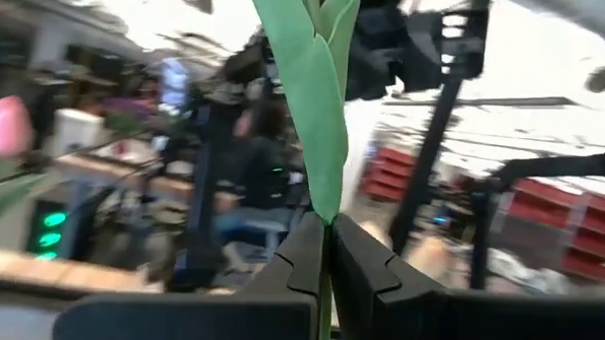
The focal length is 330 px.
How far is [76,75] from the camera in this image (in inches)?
166.34

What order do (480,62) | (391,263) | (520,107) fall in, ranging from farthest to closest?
(520,107), (480,62), (391,263)

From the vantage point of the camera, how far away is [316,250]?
0.076 meters

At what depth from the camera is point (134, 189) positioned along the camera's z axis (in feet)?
4.851

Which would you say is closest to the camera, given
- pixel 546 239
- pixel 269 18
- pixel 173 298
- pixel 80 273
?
pixel 173 298

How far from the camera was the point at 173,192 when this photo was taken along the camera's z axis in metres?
1.524

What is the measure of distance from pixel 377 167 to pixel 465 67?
3.880 m

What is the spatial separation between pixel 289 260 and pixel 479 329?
0.042m

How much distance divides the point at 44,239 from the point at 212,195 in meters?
1.731

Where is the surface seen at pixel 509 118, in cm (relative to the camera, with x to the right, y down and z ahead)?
(245.9, -61.5, 392.6)

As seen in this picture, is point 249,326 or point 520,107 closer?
point 249,326

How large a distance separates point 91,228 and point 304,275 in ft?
7.243

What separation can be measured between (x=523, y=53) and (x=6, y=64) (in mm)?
6054

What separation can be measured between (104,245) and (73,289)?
6.032 ft

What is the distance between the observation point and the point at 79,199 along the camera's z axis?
1.473 m

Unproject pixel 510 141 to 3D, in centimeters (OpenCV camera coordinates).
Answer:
(248.5, -33.9, 394.7)

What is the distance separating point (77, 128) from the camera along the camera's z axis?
3909mm

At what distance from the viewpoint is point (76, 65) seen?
4.206 metres

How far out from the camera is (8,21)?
3989 millimetres

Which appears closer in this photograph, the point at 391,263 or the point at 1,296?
the point at 391,263

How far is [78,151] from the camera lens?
1536 millimetres

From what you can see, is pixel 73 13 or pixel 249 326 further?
pixel 73 13

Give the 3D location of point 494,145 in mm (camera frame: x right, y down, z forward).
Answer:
(2323, -295, 4004)
